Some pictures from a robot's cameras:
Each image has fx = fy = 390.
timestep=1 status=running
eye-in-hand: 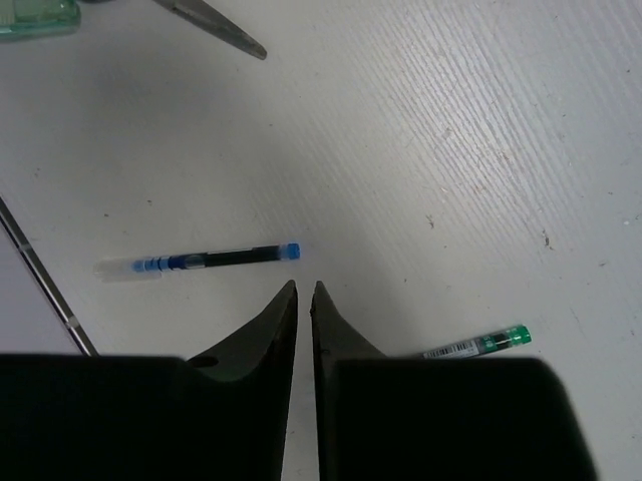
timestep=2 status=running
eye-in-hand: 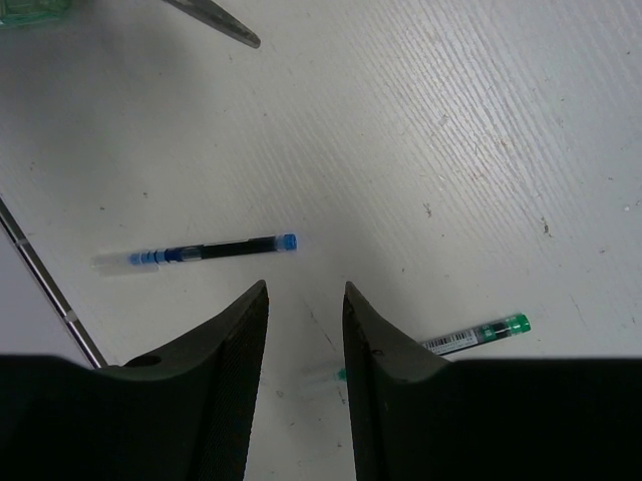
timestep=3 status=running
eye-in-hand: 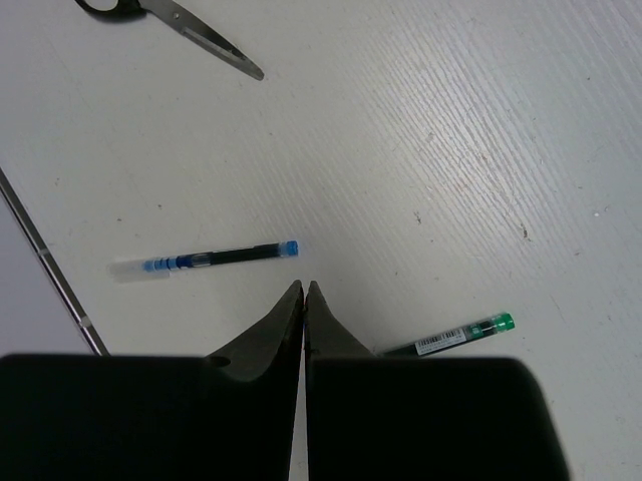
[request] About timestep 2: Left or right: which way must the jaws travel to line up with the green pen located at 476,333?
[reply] Right
